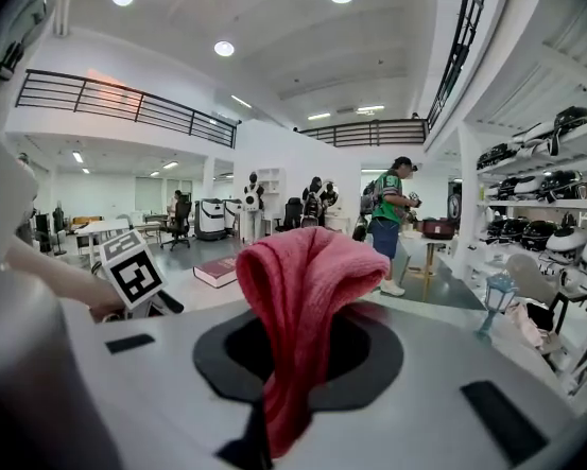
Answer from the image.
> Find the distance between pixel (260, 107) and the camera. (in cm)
It's about 480.1 cm away.
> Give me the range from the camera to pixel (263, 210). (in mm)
Close to 3877 mm.
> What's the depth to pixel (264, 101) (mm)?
Depth: 4809 mm.
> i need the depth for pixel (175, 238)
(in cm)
Somewhere near 332.4 cm.
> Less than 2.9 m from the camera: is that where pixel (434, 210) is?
nope
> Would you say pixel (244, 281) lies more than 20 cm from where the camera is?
nope
